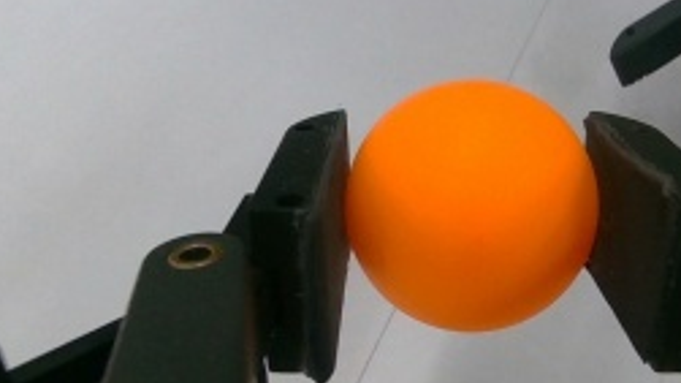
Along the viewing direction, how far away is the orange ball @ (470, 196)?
It's 7.8 centimeters away.

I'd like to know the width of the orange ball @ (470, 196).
Best guess: 3.8 centimeters.

